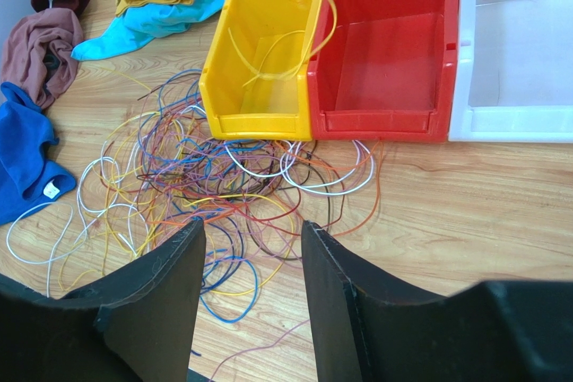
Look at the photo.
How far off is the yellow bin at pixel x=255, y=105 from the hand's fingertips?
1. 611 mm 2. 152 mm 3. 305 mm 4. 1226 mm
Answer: 3
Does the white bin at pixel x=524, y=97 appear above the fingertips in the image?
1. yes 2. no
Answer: 1
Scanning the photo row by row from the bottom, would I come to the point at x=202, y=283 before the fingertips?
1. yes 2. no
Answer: 1
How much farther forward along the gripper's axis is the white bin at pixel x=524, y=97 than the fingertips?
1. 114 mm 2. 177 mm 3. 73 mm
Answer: 2
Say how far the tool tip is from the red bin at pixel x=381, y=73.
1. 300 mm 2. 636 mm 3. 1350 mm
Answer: 1
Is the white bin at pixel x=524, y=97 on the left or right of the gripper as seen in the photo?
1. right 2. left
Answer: 1
